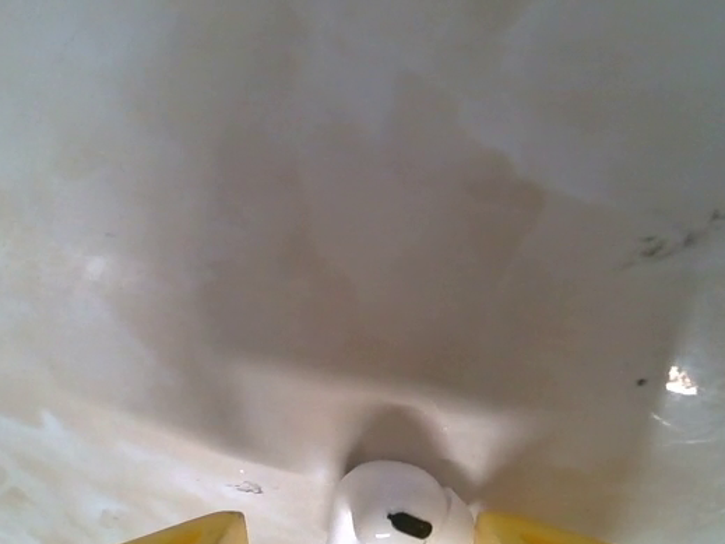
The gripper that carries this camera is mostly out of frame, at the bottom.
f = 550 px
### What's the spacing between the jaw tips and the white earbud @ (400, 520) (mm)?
9 millimetres

